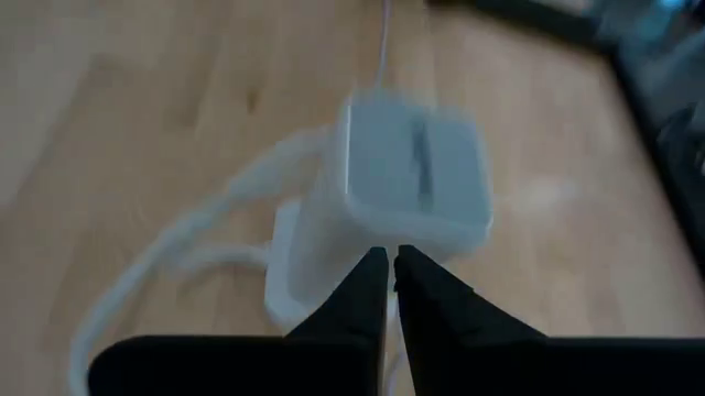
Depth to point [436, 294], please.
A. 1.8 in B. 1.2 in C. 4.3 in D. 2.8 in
D. 2.8 in
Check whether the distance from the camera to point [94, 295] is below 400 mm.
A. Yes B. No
A. Yes
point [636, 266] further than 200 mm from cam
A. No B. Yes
B. Yes
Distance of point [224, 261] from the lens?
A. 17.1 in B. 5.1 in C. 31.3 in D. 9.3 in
D. 9.3 in
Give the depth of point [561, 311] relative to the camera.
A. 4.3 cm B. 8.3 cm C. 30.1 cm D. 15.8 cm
C. 30.1 cm
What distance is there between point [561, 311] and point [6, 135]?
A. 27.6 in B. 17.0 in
B. 17.0 in
